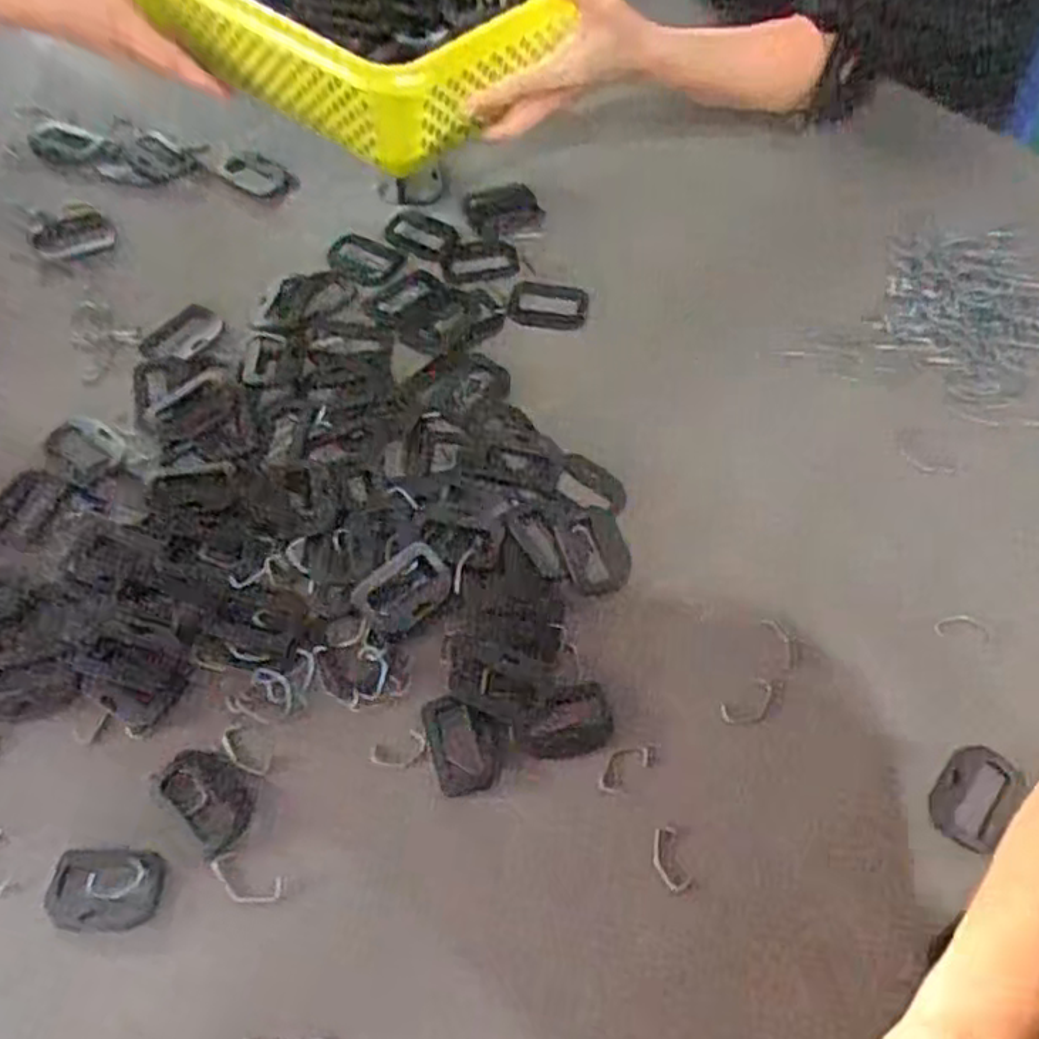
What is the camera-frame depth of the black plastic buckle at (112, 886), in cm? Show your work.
Edge pixels: (45, 892), (164, 892)
Real size parallel to the image plane: about 6.5 cm
Size in pixels = 164 - 45 = 119 px
Focal length: about 900 px
Distance = focal length * real size / size in pixels = 900 * 6.5 / 119 = 49.2 cm
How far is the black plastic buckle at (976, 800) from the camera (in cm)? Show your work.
Edge pixels: (998, 753), (949, 841)
Real size parallel to the image plane: about 6.0 cm
Size in pixels = sqrt((998 - 949)^2 + (841 - 753)^2) = 101 px
Distance = focal length * real size / size in pixels = 900 * 6.0 / 101 = 53.5 cm
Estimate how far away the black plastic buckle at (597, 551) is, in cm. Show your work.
Edge pixels: (577, 509), (612, 594)
Real size parallel to the image plane: about 6.1 cm
Size in pixels = sqrt((612 - 577)^2 + (594 - 509)^2) = 92 px
Distance = focal length * real size / size in pixels = 900 * 6.1 / 92 = 59.7 cm
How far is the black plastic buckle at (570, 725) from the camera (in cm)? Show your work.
Edge pixels: (517, 728), (614, 728)
Real size parallel to the image plane: about 6.0 cm
Size in pixels = 614 - 517 = 97 px
Distance = focal length * real size / size in pixels = 900 * 6.0 / 97 = 55.7 cm
